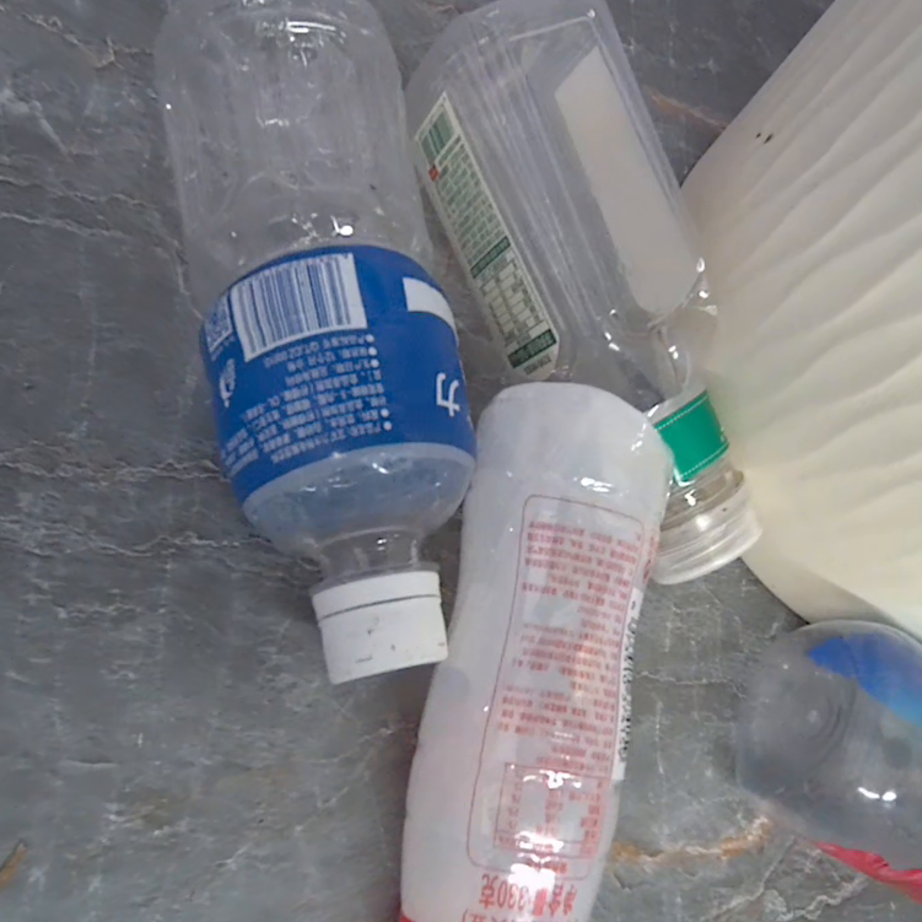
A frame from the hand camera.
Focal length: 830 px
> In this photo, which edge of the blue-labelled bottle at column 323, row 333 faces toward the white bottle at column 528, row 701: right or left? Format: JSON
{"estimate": "right"}
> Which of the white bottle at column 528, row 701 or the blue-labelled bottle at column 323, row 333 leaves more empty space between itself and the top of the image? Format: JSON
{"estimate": "the white bottle"}
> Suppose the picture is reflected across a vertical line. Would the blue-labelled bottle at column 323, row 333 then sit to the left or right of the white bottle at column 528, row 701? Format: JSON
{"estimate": "right"}
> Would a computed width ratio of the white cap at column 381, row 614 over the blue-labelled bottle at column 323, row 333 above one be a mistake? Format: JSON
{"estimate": "yes"}
